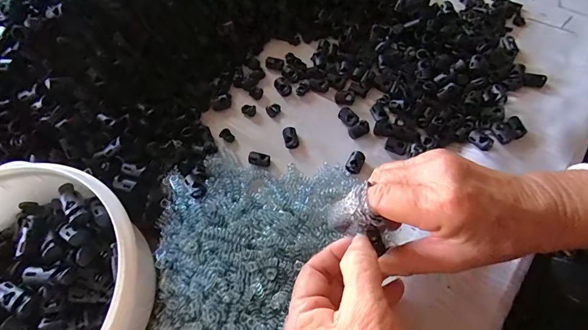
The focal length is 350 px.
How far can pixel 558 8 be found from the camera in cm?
38.4

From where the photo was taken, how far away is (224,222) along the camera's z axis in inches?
11.00

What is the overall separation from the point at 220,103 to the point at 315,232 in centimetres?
16.8

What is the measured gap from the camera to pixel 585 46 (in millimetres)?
354

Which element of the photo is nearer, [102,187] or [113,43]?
[102,187]

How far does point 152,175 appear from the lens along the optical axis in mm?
300

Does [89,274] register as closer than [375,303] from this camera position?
No

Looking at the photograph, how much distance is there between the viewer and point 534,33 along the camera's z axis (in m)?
0.373

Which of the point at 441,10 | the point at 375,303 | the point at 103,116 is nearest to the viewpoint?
the point at 375,303

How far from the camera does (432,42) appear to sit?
1.196ft

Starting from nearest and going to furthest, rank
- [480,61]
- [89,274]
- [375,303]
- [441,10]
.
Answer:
[375,303] < [89,274] < [480,61] < [441,10]

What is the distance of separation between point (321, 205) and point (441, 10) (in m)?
0.257

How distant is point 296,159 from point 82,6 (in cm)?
24.1

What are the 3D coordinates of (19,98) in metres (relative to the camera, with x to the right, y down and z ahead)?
(-0.224, -0.054, 0.288)

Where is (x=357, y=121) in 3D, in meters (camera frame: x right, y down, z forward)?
(0.062, -0.043, 0.346)

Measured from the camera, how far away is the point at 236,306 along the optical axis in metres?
0.251

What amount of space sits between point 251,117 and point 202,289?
0.582ft

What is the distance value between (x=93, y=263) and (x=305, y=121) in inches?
8.68

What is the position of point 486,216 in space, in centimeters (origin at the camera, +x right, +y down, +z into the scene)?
(10.7, 2.9, 19.5)

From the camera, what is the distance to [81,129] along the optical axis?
29.7 centimetres

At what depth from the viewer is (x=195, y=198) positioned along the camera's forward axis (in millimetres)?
286

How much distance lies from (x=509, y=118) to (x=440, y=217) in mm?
185

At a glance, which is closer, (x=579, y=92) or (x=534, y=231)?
(x=534, y=231)
